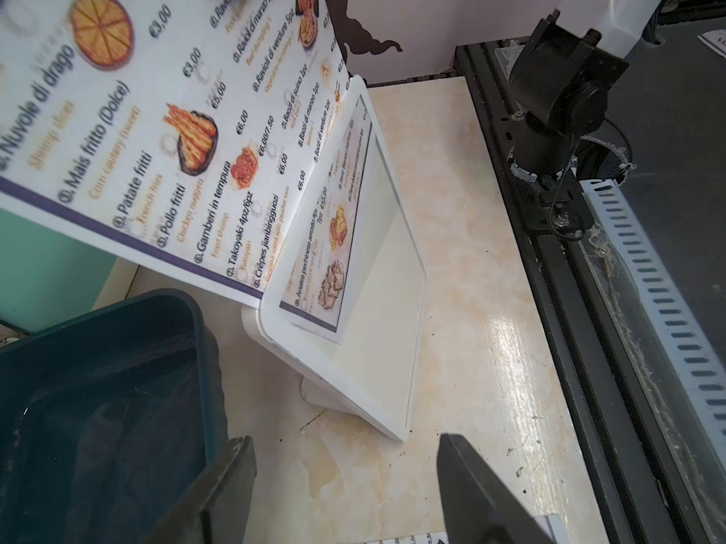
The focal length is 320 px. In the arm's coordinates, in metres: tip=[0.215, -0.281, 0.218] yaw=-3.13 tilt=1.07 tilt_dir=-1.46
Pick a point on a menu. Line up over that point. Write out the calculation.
Menu: at (149, 118)
Spot straight below the gripper: (384, 487)
Gap right in the image ≈ -0.050 m
Gap up in the image ≈ 0.081 m
Image right, in the arm's axes = (cos(yaw), sin(yaw)) = (cos(-3.13), sin(-3.13)) = (-1.000, -0.012)
Image up, in the arm's axes = (-sin(yaw), cos(yaw)) = (0.012, -1.000)
Move = gap right × image right + gap up × image up = -0.050 × (-1.000, -0.012) + 0.081 × (0.012, -1.000) = (0.051, -0.080) m
New position = tip + move = (0.215, -0.281) + (0.051, -0.080) = (0.266, -0.361) m
Distance to move = √(0.051² + (-0.080)²) = 0.095 m
Lined up already (within 0.02 m)? 0.095 ≥ 0.02, so no
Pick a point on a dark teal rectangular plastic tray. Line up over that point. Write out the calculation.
Dark teal rectangular plastic tray: at (76, 430)
Spot straight below the gripper: (384, 487)
Gap right in the image ≈ -0.310 m
Gap up in the image ≈ 0.048 m
Image right, in the arm's axes = (cos(yaw), sin(yaw)) = (cos(-3.13), sin(-3.13)) = (-1.000, -0.012)
Image up, in the arm's axes = (-sin(yaw), cos(yaw)) = (0.012, -1.000)
Move = gap right × image right + gap up × image up = -0.310 × (-1.000, -0.012) + 0.048 × (0.012, -1.000) = (0.311, -0.044) m
New position = tip + move = (0.215, -0.281) + (0.311, -0.044) = (0.526, -0.325) m
Distance to move = √(0.311² + (-0.044)²) = 0.314 m
Lined up already (within 0.02 m)? 0.314 ≥ 0.02, so no
